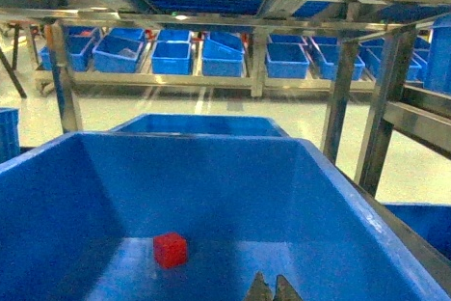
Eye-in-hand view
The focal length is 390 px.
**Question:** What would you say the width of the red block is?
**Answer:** 45 millimetres

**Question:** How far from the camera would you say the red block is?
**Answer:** 531 millimetres

